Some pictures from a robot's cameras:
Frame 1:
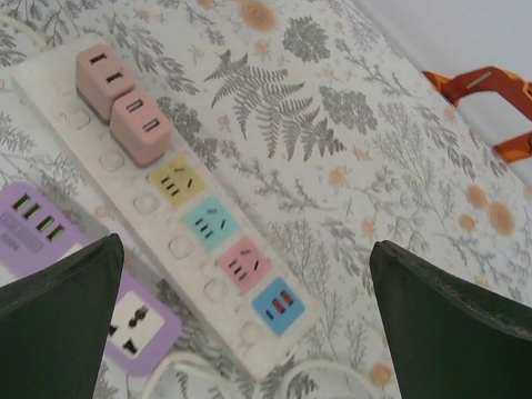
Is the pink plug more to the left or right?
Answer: left
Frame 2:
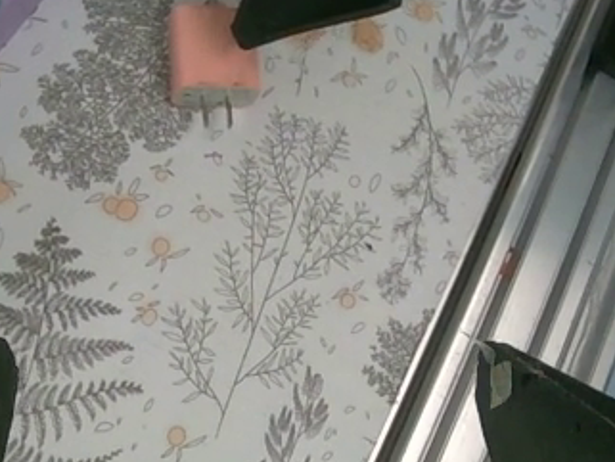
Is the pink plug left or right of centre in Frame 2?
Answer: left
